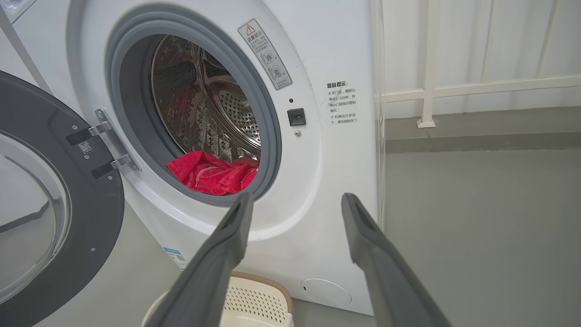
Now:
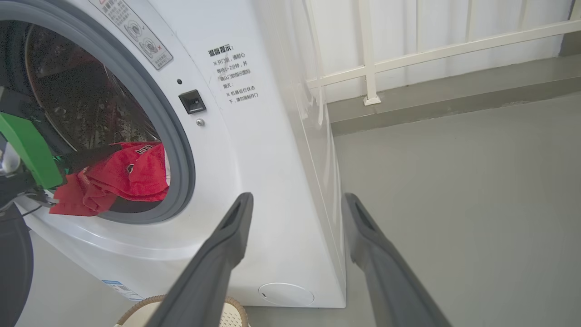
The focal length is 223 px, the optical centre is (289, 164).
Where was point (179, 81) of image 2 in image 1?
[290, 100]
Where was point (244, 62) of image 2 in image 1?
[353, 96]
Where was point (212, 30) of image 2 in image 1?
[335, 69]
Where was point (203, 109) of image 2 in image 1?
[303, 123]
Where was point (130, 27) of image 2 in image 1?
[265, 55]
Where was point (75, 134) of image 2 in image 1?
[171, 122]
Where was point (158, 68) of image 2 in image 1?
[277, 88]
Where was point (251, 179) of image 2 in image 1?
[328, 183]
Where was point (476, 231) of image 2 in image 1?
[521, 272]
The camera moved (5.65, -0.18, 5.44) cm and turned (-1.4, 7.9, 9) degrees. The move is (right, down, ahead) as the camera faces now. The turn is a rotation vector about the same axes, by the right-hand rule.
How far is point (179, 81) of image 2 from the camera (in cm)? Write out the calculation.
In image 1: (290, 100)
Lens distortion: small
Without the rotation = (290, 100) rotated by (1.4, -7.9, -9) degrees = (248, 96)
Disparity in x = 248 − 179 = 69 px
Pixels from centre = 248 − 289 = -41 px
Depth = (focal length × move right − pixels from centre × move ahead) ÷ disparity = (223 × 5.65 − (-41) × 5.44) ÷ 69 = (1259.95 − (-223.04)) ÷ 69 = 1482.99 ÷ 69 = 21.5 cm
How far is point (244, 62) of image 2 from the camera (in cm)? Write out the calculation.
In image 1: (353, 96)
Lens distortion: small
Without the rotation = (353, 96) rotated by (1.4, -7.9, -9) degrees = (310, 85)
Disparity in x = 310 − 244 = 66 px
Pixels from centre = 310 − 289 = 21 px
Depth = (focal length × move right − pixels from centre × move ahead) ÷ disparity = (223 × 5.65 − 21 × 5.44) ÷ 66 = (1259.95 − 114.24) ÷ 66 = 1145.71 ÷ 66 = 17.4 cm
